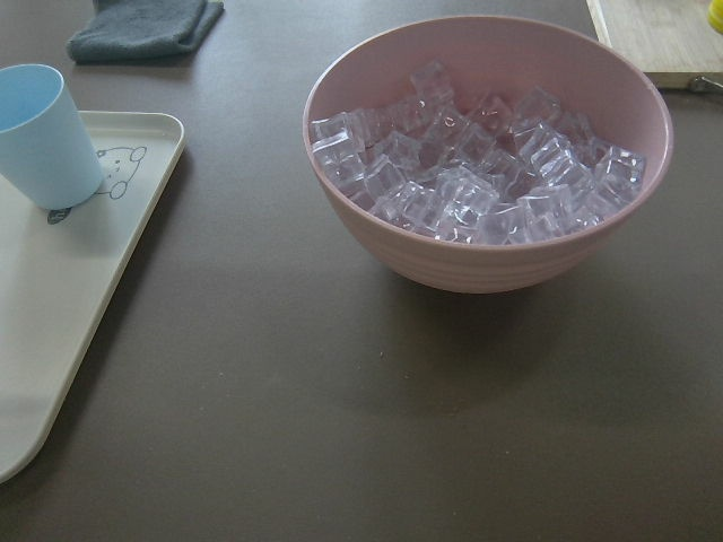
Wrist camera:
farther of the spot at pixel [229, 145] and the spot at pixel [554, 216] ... spot at pixel [229, 145]
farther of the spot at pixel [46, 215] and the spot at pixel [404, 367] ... spot at pixel [46, 215]
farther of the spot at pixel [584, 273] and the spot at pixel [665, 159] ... spot at pixel [584, 273]
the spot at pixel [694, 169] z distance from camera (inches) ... 15.2
